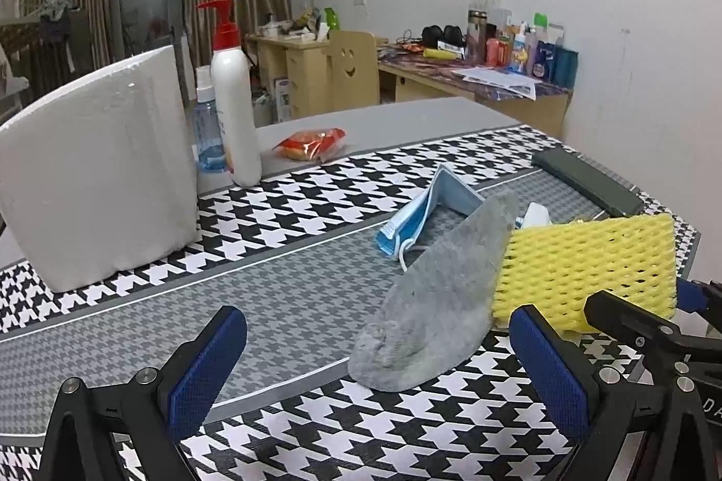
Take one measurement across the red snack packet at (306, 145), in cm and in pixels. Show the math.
Physical size ≈ 7.9 cm
Edges: (275, 149), (339, 142)
Size in pixels = √((339 − 275)² + (149 − 142)²) = 64 px
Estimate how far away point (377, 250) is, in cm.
25.0
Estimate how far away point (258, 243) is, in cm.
25.3
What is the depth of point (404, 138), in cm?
43.4
